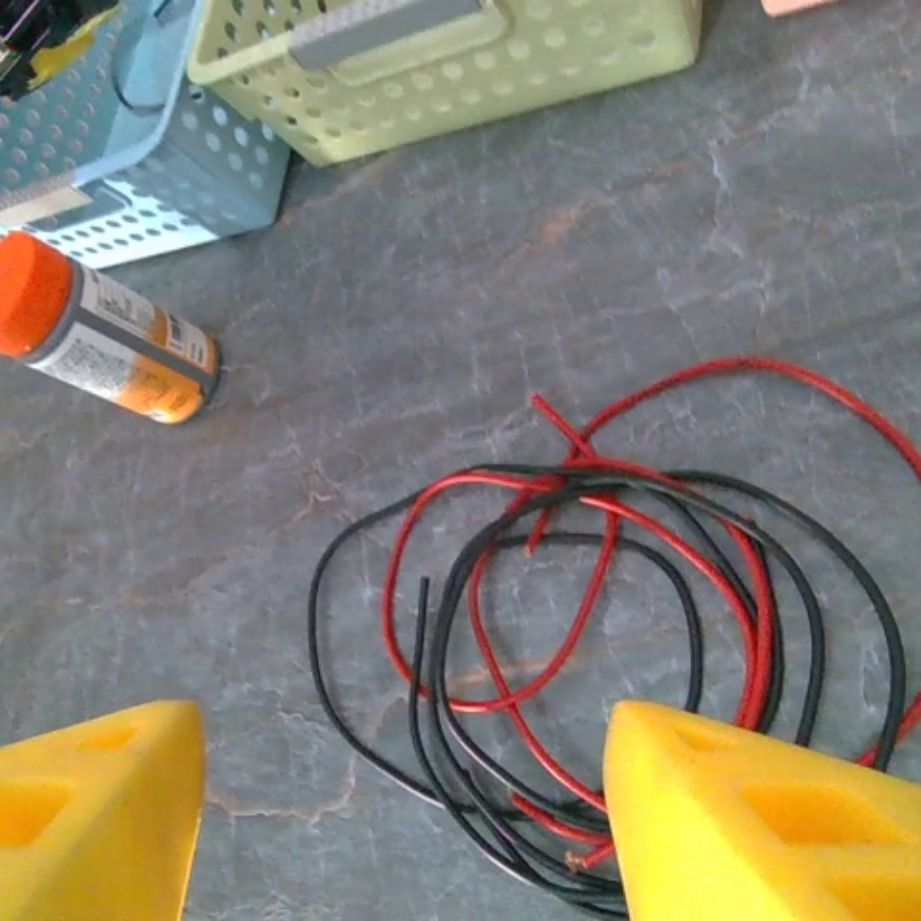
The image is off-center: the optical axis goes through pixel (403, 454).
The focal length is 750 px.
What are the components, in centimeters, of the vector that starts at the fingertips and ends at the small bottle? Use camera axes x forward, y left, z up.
21.5, 15.1, 9.6
